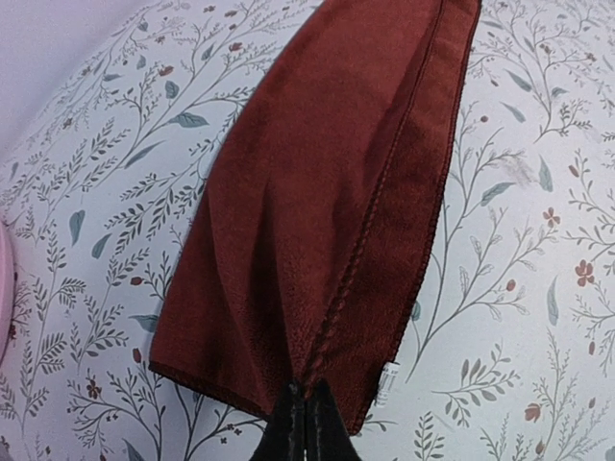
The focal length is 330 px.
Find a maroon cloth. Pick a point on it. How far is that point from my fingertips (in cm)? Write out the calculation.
Where the fingertips would meet: pixel (305, 391), depth ≈ 9.4 cm
Maroon cloth: pixel (370, 160), depth ≈ 20.3 cm
Forward = object depth − fingertip depth = 20.3 − 9.4 = 10.9 cm
Right of the fingertips ≈ 4.2 cm
Down from the fingertips ≈ -9.3 cm
Total distance = √(forward² + right² + down²) = √(10.9² + 4.2² + (-9.3)²) = 14.9 cm
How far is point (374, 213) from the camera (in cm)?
18.9
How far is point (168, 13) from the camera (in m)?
0.341
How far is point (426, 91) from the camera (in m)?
0.225
